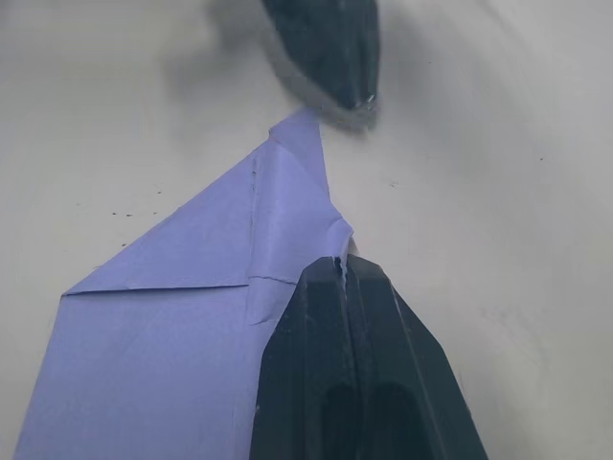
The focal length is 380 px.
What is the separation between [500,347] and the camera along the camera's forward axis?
0.333ft

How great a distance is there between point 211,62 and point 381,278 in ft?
0.399

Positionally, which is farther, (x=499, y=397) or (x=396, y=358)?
(x=499, y=397)

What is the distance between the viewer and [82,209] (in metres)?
0.117

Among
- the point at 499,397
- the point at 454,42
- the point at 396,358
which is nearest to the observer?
the point at 396,358

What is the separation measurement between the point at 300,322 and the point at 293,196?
0.169 feet

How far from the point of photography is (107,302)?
9.6 cm

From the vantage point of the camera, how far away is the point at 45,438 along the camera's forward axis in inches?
3.19

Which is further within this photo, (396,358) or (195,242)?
(195,242)

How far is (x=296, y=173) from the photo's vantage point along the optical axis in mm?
119

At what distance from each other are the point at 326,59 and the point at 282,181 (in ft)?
0.145

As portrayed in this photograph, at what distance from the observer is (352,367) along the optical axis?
6.1cm

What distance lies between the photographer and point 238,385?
86 mm

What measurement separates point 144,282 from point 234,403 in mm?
39

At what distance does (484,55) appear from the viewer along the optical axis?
0.169 m

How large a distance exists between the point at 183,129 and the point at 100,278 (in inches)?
2.40

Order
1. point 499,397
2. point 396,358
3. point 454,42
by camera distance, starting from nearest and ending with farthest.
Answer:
point 396,358, point 499,397, point 454,42

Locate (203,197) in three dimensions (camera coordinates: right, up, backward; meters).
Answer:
(-0.031, 0.009, -0.114)

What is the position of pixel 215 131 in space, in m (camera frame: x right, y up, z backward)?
(-0.033, 0.034, -0.135)

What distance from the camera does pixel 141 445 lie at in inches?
3.14

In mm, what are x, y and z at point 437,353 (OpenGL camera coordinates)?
(23, -22, -66)

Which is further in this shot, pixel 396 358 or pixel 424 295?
pixel 424 295

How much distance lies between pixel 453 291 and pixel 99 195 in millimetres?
114
